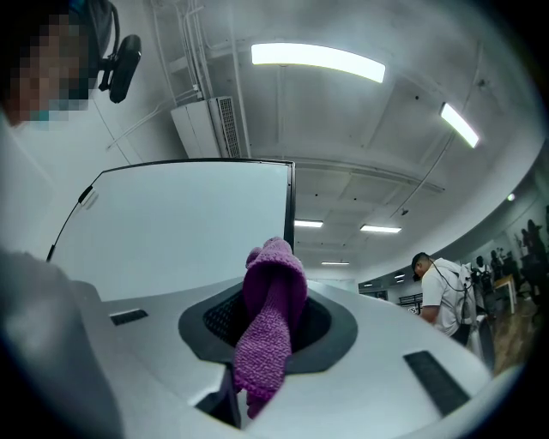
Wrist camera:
The estimated depth of the spot at (324, 205) from the camera is 10.8 ft.
The estimated depth of the spot at (392, 216) from the camera is 9.8 ft.
The estimated depth of the spot at (351, 272) from the camera is 16.0 ft.
The estimated depth of the spot at (184, 133) from the camera is 4.3 ft.
The estimated depth of the spot at (225, 134) from the camera is 4.5 ft.
The estimated depth of the spot at (344, 127) from the camera is 5.2 ft.
